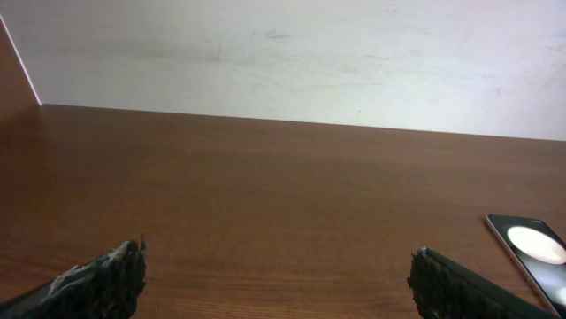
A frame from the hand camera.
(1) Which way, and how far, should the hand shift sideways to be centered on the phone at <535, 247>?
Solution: right 0.294 meters
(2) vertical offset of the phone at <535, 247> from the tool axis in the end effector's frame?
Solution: down 0.165 meters
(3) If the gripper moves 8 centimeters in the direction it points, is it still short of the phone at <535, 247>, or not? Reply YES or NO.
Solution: YES
